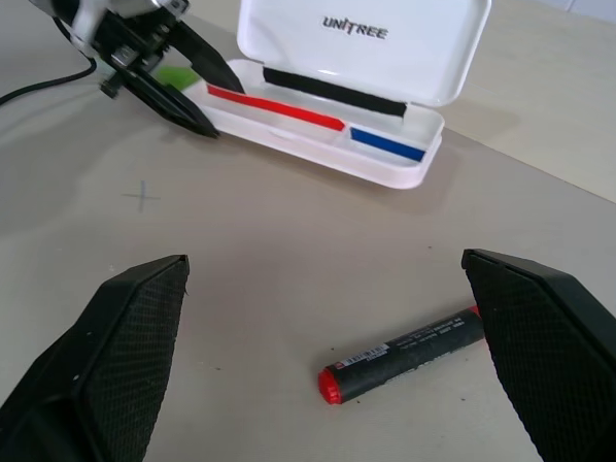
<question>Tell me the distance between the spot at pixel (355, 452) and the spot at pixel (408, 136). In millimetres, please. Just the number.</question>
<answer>239</answer>
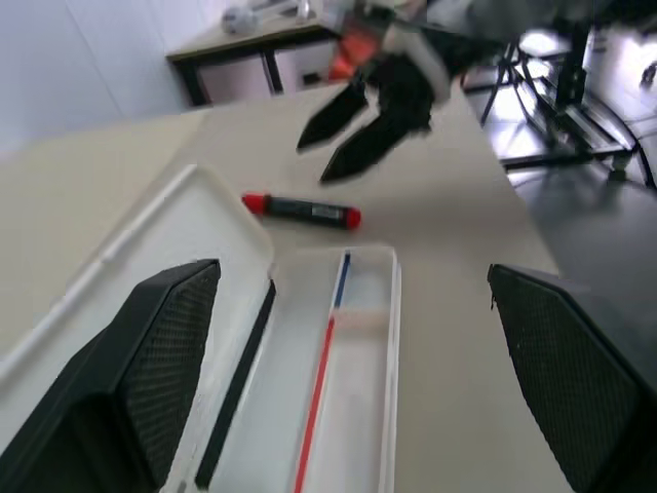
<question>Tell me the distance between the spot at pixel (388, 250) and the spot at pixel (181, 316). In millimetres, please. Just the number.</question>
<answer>216</answer>
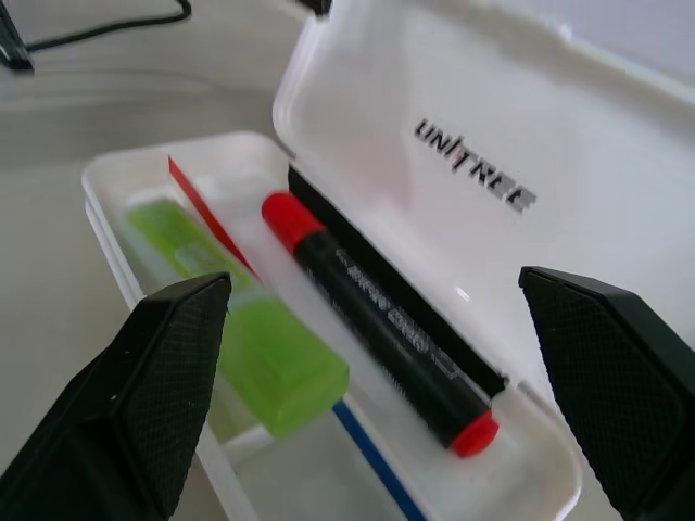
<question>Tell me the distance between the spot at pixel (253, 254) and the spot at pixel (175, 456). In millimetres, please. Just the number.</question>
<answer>116</answer>
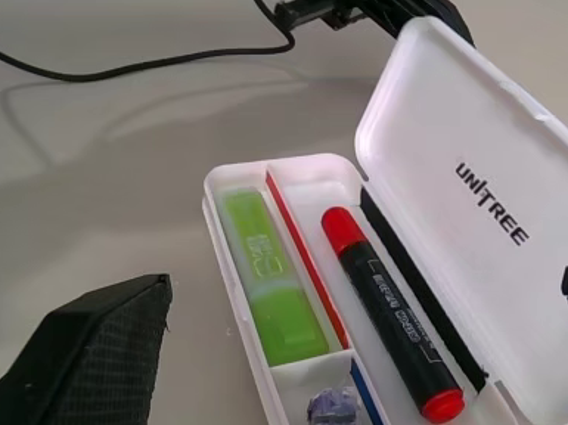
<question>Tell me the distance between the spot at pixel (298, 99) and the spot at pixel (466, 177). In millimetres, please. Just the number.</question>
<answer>178</answer>
